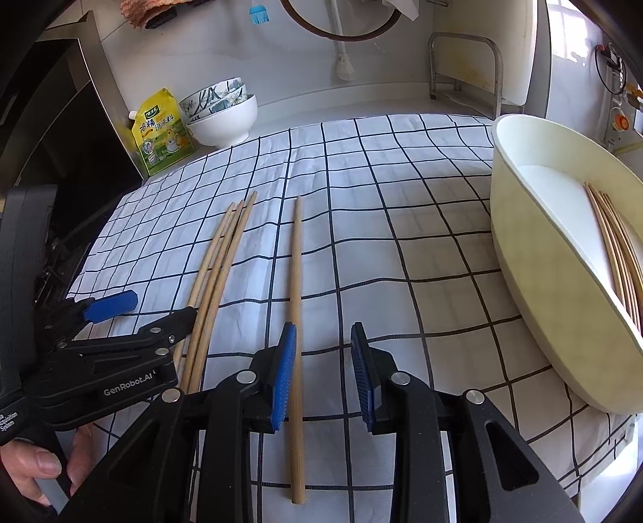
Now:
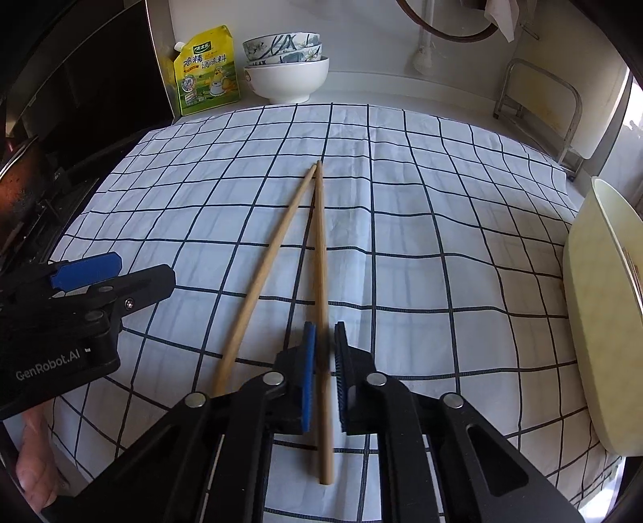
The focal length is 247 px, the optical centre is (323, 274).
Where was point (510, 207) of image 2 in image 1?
[426, 179]
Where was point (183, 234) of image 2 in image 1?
[149, 276]
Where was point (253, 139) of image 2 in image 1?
[199, 187]
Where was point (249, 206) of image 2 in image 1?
[192, 244]
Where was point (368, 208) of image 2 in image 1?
[275, 222]
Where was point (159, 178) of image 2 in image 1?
[133, 235]
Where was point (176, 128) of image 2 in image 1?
[144, 189]
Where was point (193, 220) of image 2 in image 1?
[155, 264]
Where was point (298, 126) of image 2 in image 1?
[233, 166]
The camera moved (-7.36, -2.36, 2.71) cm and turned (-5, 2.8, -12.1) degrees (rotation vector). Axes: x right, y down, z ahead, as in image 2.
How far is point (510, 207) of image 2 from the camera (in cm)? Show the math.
Match in image 1: (426, 179)
Lens distortion: too large to triangulate
Depth: about 18.5 cm
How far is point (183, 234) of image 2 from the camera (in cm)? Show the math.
Match in image 1: (149, 276)
Lens distortion: too large to triangulate
Depth: about 17.1 cm
